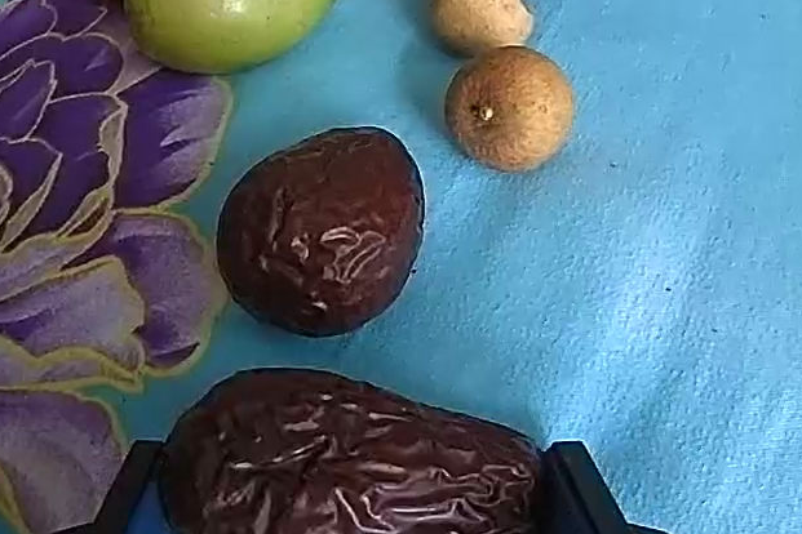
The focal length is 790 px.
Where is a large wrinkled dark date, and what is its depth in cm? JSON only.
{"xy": [308, 489], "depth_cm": 9.9}
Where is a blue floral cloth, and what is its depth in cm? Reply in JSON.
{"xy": [789, 274], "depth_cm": 13.4}
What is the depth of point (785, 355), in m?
0.12
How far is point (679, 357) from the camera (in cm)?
12.9
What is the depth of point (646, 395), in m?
0.13
